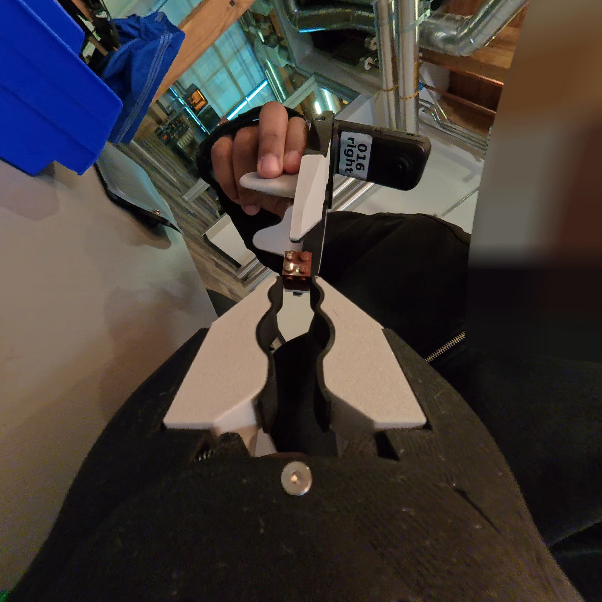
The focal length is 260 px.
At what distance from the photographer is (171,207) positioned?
292.6 cm

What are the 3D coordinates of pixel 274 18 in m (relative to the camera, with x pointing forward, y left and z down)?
(4.106, 0.407, -4.458)

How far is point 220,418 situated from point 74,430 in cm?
11.3

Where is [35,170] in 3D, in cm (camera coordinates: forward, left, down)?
(21.9, 22.4, -11.0)

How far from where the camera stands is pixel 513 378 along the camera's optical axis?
24.5cm

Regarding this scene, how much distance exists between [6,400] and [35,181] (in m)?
0.21

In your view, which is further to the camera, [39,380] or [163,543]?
[39,380]

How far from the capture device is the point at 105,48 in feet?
3.57

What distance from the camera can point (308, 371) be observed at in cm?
30.7

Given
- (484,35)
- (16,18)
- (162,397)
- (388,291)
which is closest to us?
(162,397)

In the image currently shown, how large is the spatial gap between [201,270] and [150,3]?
5424mm

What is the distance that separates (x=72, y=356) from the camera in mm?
148

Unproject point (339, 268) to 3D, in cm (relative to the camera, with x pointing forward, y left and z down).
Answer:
(43.2, -6.5, -5.4)

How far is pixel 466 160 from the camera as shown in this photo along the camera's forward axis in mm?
2713

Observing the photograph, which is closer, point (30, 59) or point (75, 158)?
point (30, 59)

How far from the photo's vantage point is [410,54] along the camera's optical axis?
6.946ft

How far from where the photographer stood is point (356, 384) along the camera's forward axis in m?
0.07

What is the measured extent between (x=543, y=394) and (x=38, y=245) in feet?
1.39

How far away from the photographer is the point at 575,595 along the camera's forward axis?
0.04 meters

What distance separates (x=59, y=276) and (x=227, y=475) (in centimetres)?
20.5

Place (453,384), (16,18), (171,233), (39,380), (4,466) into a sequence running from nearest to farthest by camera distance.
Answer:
(4,466)
(39,380)
(16,18)
(453,384)
(171,233)

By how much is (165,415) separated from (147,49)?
6.744ft

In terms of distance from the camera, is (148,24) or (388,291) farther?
(148,24)
